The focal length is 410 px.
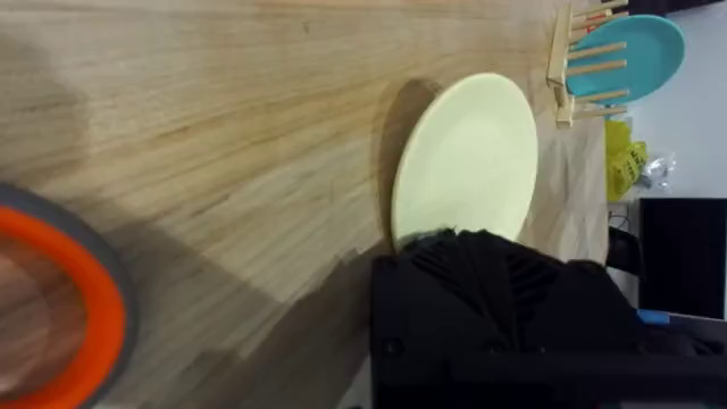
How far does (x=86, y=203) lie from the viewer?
0.286ft

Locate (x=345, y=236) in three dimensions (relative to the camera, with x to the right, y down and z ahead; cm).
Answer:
(-0.6, 1.1, 16.0)

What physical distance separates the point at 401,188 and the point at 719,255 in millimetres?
2692

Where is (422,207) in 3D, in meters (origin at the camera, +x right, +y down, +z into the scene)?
(0.028, -0.001, 0.188)

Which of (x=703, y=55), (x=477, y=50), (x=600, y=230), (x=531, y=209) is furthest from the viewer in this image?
(x=703, y=55)

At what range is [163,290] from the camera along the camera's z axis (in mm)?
101

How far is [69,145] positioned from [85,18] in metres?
0.027

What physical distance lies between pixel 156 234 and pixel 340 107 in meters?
0.084

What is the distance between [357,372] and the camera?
0.166 metres

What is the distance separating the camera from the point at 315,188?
0.145 metres

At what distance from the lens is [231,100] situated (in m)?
0.117

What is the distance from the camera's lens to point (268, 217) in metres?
0.128

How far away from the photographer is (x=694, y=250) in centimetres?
218.0

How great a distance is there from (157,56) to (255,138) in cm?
3.4

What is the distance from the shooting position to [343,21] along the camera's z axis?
0.520 feet

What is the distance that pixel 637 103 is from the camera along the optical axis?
7.391 feet

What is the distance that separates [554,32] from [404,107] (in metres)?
0.385

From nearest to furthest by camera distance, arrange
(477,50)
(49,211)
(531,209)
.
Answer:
(49,211)
(477,50)
(531,209)

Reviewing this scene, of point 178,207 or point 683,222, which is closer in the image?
point 178,207

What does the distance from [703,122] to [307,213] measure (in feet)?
8.840

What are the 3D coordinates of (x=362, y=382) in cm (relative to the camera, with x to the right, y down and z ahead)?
(0.1, 7.1, 17.0)

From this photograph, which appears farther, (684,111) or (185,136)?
(684,111)

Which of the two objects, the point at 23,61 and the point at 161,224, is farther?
the point at 161,224
